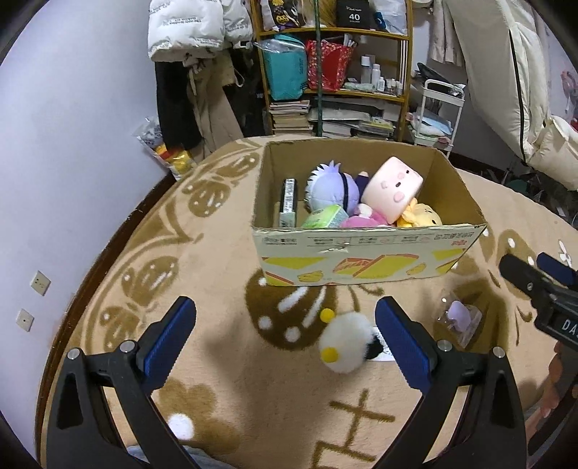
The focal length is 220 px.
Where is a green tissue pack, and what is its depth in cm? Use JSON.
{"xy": [325, 216], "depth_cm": 25.0}
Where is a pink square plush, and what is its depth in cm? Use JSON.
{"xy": [391, 188], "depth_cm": 22.6}
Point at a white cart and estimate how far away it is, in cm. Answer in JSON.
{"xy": [438, 112], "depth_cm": 82.9}
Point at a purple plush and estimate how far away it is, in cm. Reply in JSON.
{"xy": [331, 188], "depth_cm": 27.2}
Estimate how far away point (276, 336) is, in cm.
22.7
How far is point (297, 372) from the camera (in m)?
0.201
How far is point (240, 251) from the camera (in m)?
0.302
